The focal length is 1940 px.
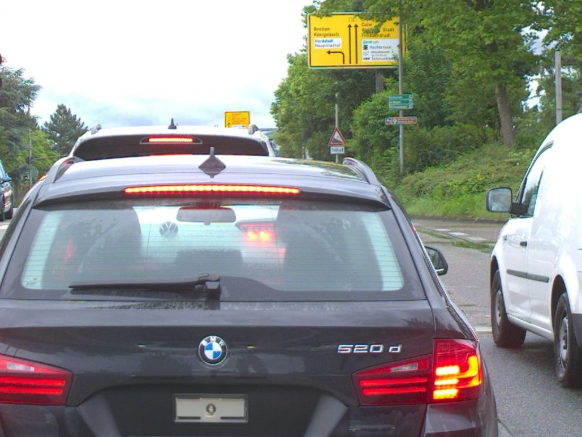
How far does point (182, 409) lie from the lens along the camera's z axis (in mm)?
5549

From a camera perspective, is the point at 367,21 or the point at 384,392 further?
the point at 367,21

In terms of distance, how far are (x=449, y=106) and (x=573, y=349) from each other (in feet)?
174

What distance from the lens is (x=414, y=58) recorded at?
70414 millimetres

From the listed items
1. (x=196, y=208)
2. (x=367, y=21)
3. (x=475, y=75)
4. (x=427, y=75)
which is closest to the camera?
(x=196, y=208)

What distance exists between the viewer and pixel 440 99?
6464 cm

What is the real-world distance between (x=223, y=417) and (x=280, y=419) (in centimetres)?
16

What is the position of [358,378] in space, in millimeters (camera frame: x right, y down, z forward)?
(194, 455, 5587)

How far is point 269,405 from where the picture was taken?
5.49m

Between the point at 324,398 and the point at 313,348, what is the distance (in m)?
0.15

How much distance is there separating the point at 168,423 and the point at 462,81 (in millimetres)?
60217

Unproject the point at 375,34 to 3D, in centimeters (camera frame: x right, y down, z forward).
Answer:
(306, -663, 7028)

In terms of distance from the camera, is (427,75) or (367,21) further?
(367,21)

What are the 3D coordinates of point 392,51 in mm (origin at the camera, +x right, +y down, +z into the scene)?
(3683, -6004, 70343)

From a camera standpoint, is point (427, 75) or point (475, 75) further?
point (427, 75)

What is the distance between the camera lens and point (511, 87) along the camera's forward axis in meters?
60.6

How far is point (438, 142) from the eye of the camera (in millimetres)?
60871

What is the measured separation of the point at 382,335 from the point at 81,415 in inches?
34.5

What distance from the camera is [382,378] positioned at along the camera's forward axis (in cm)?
540

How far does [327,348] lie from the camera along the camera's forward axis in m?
5.49

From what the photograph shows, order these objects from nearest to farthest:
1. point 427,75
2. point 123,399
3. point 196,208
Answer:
point 123,399 → point 196,208 → point 427,75

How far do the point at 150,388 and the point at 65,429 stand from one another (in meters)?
0.27

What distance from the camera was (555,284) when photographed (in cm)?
1329
